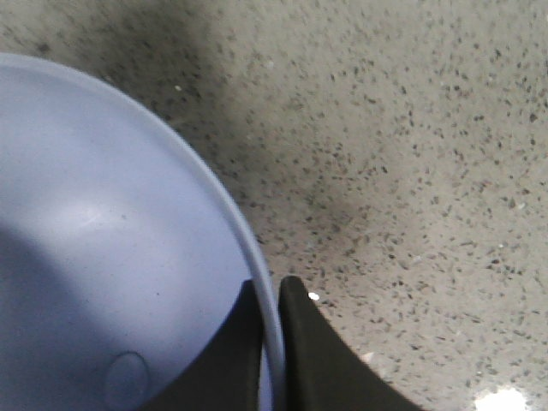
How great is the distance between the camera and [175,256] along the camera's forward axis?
153mm

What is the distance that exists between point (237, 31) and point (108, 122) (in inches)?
3.29

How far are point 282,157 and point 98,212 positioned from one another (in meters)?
0.074

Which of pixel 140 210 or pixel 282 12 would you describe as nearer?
pixel 140 210

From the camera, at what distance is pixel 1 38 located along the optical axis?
198mm

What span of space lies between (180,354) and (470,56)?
16.0cm

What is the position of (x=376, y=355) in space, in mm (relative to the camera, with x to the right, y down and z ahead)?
(39, 62, 165)

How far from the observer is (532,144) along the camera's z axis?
163mm

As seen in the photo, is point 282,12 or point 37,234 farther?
point 282,12

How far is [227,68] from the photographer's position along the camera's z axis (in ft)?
0.597

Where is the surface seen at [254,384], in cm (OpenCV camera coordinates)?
(-0.4, 3.1, 7.1)

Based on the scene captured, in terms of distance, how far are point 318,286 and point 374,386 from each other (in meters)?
0.103

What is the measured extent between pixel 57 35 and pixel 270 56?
0.327ft

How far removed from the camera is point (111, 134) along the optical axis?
0.128 m

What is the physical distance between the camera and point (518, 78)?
166 mm

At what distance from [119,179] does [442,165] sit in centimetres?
12.1

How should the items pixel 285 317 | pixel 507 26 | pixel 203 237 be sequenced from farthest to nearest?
pixel 507 26 → pixel 203 237 → pixel 285 317

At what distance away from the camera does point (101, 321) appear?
0.156 meters

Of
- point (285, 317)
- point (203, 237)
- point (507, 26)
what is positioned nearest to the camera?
point (285, 317)

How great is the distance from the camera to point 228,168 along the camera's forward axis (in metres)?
0.178

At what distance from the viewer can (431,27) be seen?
17.2cm

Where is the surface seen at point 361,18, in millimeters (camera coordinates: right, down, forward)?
(35, -74, 176)

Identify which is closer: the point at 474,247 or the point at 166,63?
the point at 474,247
